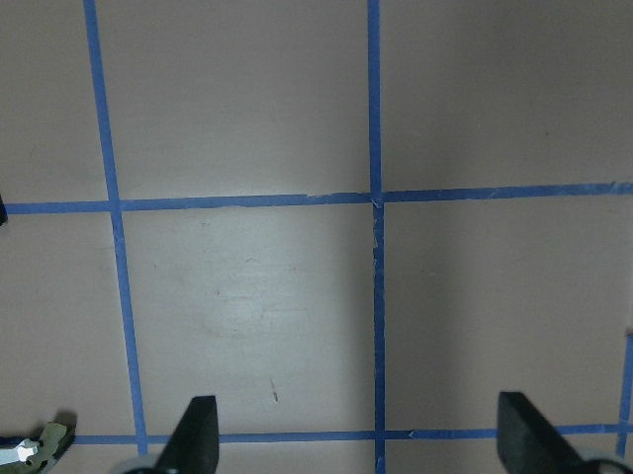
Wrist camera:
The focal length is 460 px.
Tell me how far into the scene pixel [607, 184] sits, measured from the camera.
approximately 0.410m

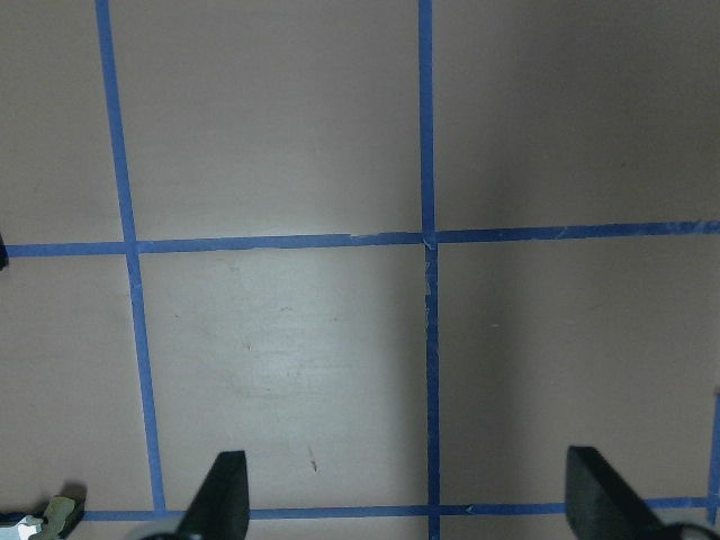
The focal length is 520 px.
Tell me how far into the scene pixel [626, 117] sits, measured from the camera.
approximately 0.397m

